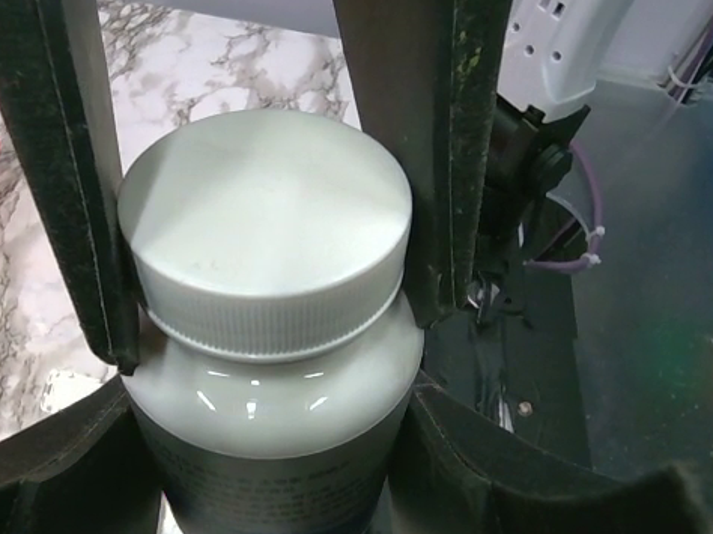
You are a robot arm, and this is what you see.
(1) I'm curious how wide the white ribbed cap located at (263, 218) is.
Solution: 35 millimeters
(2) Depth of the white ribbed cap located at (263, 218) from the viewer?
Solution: 74 millimeters
